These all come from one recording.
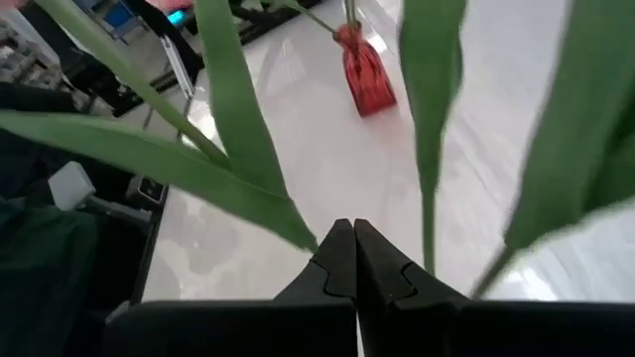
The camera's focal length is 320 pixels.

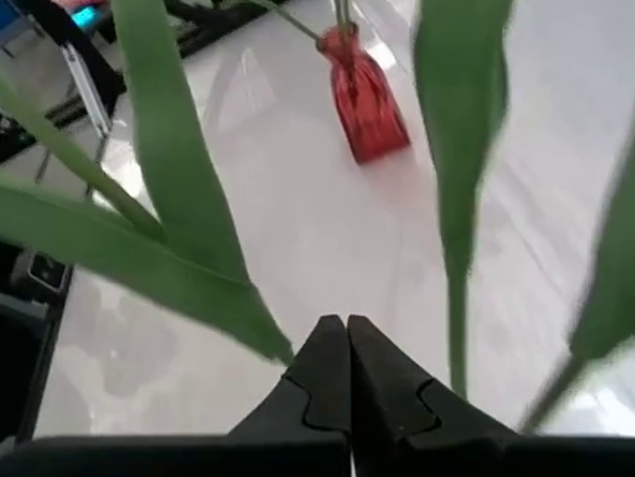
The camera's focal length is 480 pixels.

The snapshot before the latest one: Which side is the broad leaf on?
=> Left
